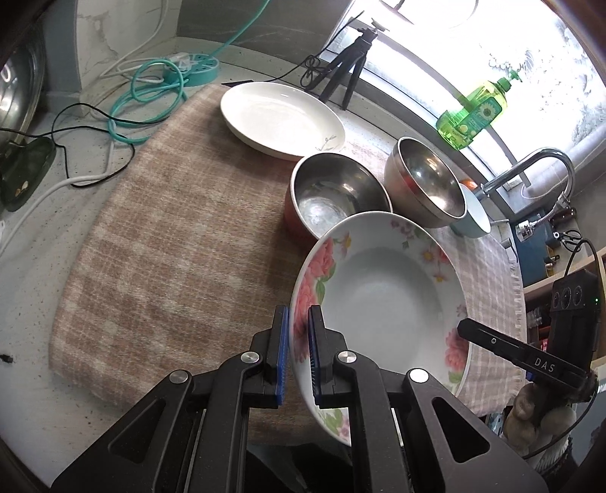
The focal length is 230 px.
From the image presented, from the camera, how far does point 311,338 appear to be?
0.096 meters

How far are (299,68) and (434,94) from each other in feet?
1.249

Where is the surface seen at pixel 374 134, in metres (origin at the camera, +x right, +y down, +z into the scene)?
(0.169, -0.263, 0.459)

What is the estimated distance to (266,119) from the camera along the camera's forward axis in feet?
0.979

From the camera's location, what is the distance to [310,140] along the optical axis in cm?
31.3

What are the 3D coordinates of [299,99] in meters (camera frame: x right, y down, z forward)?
(0.001, -0.246, 0.320)

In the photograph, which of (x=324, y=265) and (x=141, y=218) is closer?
(x=324, y=265)

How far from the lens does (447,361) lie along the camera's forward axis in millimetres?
164

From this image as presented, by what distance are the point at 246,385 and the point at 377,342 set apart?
128mm

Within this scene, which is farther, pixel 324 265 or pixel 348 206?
pixel 348 206

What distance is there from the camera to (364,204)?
249 mm

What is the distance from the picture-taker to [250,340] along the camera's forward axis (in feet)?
0.618

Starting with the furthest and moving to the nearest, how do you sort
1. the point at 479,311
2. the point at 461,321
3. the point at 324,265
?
1. the point at 479,311
2. the point at 461,321
3. the point at 324,265

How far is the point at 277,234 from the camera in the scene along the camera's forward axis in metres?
0.236

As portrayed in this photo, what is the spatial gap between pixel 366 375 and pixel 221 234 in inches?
7.27

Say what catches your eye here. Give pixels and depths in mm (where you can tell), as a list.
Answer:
- tap [519, 168]
- teal power strip [193, 71]: 299 mm
- tripod [346, 66]: 319 mm
- green soap bottle [474, 114]: 345 mm
- checked cloth [171, 243]: 193 mm
- plain white plate [280, 118]: 312 mm

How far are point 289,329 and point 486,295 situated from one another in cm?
46.9

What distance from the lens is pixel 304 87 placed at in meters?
0.432
